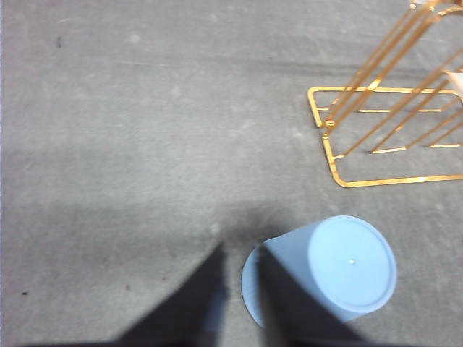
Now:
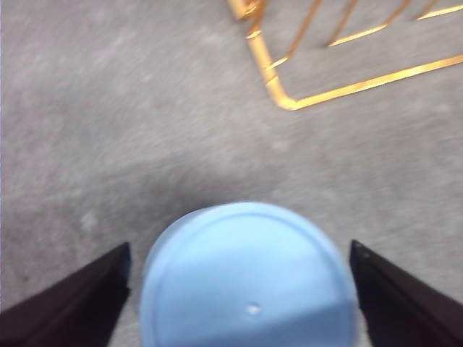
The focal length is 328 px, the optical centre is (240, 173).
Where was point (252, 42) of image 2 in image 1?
[322, 141]
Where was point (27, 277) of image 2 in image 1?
[175, 255]
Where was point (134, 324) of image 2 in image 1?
[234, 300]
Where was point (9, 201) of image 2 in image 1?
[171, 206]
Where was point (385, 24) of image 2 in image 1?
[405, 147]
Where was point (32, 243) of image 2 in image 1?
[182, 234]
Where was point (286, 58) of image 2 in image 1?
[343, 155]
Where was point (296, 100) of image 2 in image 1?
[346, 182]
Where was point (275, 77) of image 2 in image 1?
[334, 165]
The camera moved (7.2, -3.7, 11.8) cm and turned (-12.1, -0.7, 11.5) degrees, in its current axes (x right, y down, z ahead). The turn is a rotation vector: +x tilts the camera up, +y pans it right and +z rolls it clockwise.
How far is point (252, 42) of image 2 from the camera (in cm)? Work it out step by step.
Match in image 1: (322, 141)
Lens distortion: small
With the camera's turn undone = (322, 141) rotated by (12.1, 0.7, -11.5) degrees = (315, 51)
Shift in x = 315 - 252 = 63 px
Pixels from centre = 315 - 240 = 75 px
Depth = (focal length * move right - pixels from centre * move ahead) / shift = (328 * 7.2 - 75 * 11.8) / 63 = (2361.6 - 885) / 63 = 1476.6 / 63 = 23.4 cm
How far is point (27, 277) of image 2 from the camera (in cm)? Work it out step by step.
Match in image 1: (175, 255)
Lens distortion: small
With the camera's turn undone = (175, 255) rotated by (12.1, 0.7, -11.5) degrees = (191, 195)
Shift in x = 191 - 27 = 164 px
Pixels from centre = 191 - 240 = -49 px
Depth = (focal length * move right - pixels from centre * move ahead) / shift = (328 * 7.2 - (-49) * 11.8) / 164 = (2361.6 - (-578.2)) / 164 = 2939.8 / 164 = 17.9 cm
